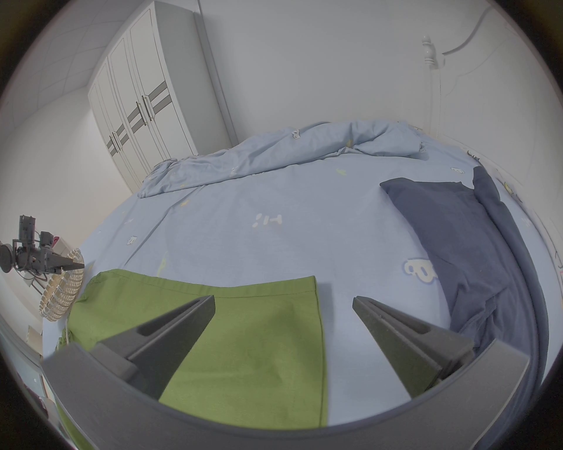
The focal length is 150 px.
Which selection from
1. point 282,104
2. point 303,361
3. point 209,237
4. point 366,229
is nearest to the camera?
point 303,361

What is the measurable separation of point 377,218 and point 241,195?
0.280m

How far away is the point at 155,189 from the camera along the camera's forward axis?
0.584 m

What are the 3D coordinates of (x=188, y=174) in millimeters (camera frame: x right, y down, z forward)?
(-374, -205, 542)

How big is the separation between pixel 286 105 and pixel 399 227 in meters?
1.349

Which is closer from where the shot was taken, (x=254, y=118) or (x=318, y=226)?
(x=318, y=226)

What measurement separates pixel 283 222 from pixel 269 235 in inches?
1.25

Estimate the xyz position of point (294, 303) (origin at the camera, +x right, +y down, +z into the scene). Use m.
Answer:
(0.012, 0.072, 0.130)

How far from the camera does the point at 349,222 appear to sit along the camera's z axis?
0.675 ft

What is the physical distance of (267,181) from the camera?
1.209 ft

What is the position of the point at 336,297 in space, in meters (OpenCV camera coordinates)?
(0.053, 0.070, 0.133)

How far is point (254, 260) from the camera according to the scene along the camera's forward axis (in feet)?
0.622

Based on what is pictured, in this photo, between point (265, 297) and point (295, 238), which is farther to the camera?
point (295, 238)

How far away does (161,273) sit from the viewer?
202 mm

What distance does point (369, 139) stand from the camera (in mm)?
405

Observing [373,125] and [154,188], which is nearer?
[373,125]

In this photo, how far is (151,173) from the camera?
78.5cm

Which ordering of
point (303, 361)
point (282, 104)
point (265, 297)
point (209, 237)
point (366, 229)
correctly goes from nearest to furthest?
point (303, 361) < point (265, 297) < point (366, 229) < point (209, 237) < point (282, 104)

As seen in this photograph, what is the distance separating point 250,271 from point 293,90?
139.9 cm

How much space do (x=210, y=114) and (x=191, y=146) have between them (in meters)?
0.373

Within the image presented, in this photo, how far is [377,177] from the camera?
0.286m

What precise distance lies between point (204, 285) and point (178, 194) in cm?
45.5

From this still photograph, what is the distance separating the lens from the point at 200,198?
39.5 centimetres
